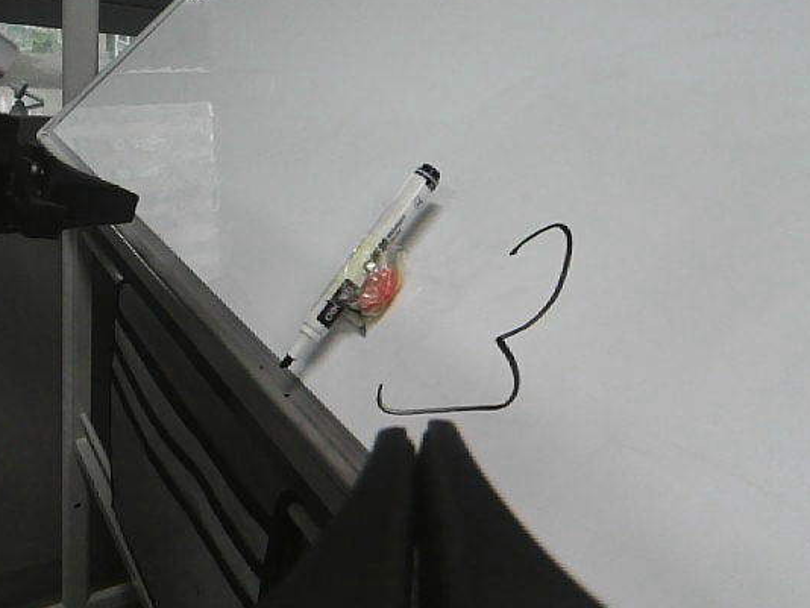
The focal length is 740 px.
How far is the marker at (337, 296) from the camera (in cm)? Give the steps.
Real size ~ 13.7 cm
Edges: (285, 367), (433, 167)
Size in the image = sqrt((433 - 285)**2 + (367 - 167)**2) = 249 px
Depth = focal length * real size / size in the image = 740 * 13.7 / 249 = 40.7 cm
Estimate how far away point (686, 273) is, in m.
0.323
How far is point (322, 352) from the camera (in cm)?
41.6
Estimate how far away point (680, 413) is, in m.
0.290
